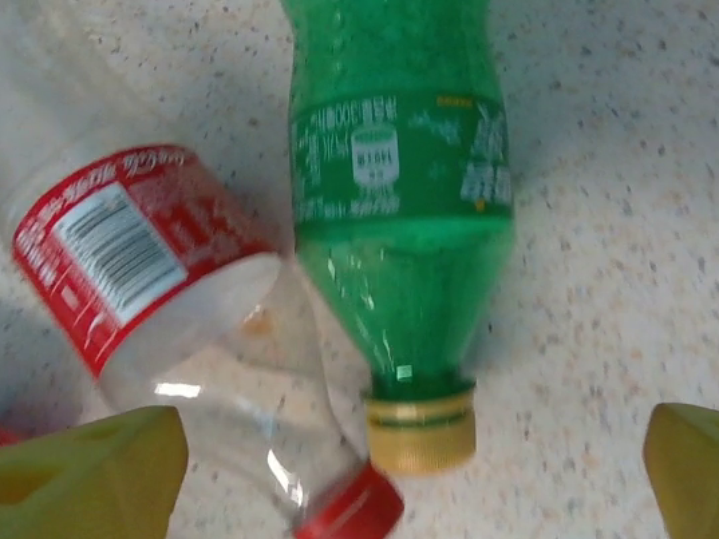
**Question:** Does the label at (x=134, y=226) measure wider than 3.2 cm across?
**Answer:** yes

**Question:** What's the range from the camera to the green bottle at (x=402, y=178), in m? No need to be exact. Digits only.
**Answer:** 0.12

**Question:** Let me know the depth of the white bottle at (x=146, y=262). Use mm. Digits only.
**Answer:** 132

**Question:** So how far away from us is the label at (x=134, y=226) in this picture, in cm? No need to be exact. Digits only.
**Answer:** 14

